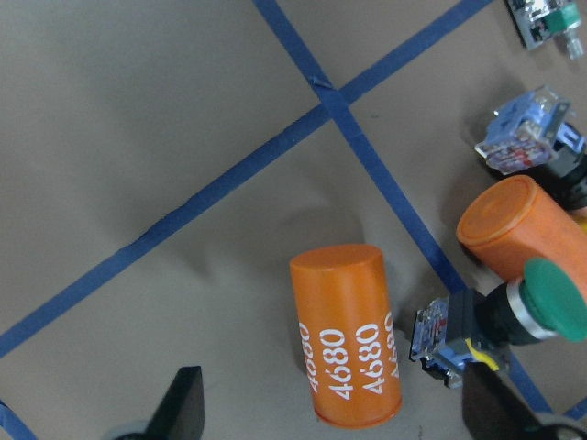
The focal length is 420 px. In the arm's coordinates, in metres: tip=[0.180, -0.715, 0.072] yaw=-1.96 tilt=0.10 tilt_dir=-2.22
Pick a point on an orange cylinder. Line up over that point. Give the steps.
Orange cylinder: pixel (339, 280)
Going straight down, the gripper lands at: (316, 339)
Offset right in the image ≈ 0.010 m
Offset up in the image ≈ 0.028 m
Image right, in the arm's axes = (cos(yaw), sin(yaw)) = (cos(-1.96), sin(-1.96)) = (-0.379, -0.925)
Image up, in the arm's axes = (-sin(yaw), cos(yaw)) = (0.925, -0.379)
Move = offset right * image right + offset up * image up = 0.010 * (-0.379, -0.925) + 0.028 * (0.925, -0.379) = (0.022, -0.020) m
Goal = tip + move = (0.180, -0.715) + (0.022, -0.020) = (0.202, -0.735) m
Length of the move = sqrt(0.022^2 + (-0.020)^2) = 0.030 m
Lined up to begin with (within 0.02 m)? 0.030 >= 0.02, so no
